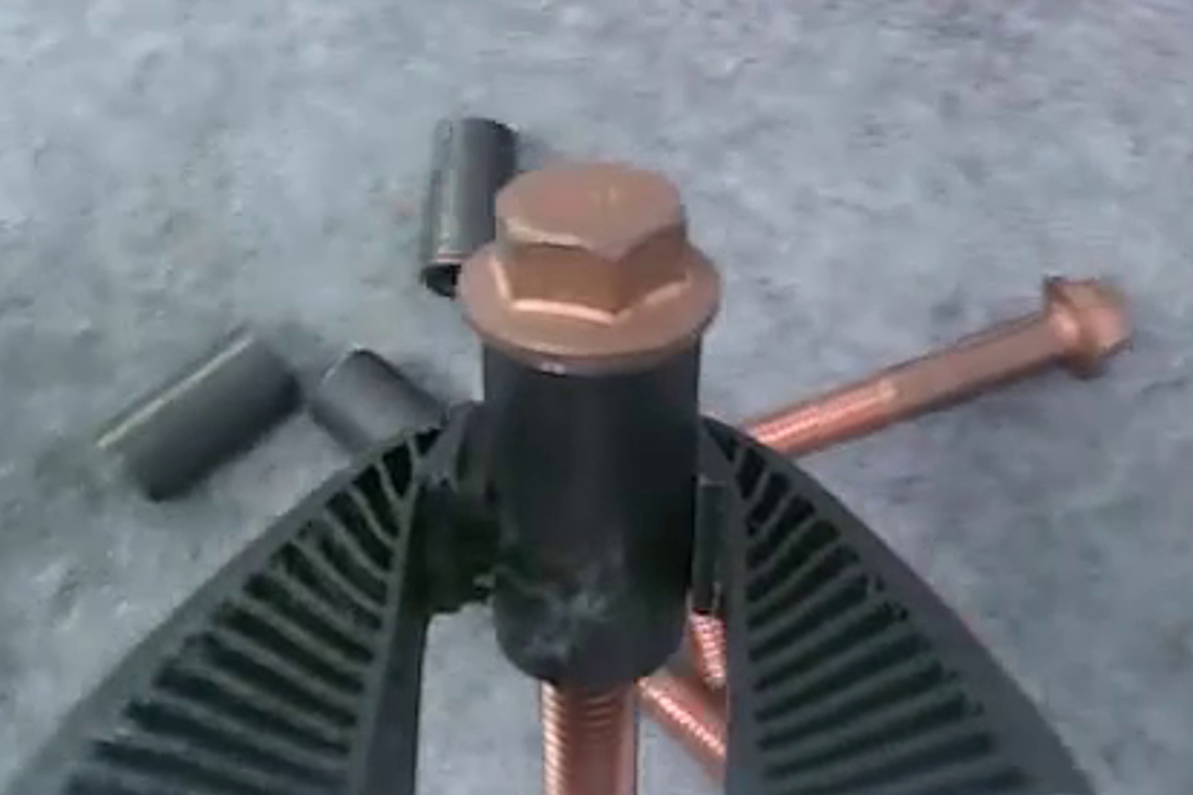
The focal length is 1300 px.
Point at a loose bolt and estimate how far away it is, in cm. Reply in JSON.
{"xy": [937, 367], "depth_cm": 24.4}
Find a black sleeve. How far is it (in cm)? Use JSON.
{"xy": [583, 479], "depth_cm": 11.3}
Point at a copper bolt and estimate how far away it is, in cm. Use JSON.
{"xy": [592, 260], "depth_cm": 10.3}
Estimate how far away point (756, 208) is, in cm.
27.4
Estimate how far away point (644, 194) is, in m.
0.110
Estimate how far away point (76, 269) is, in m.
0.274
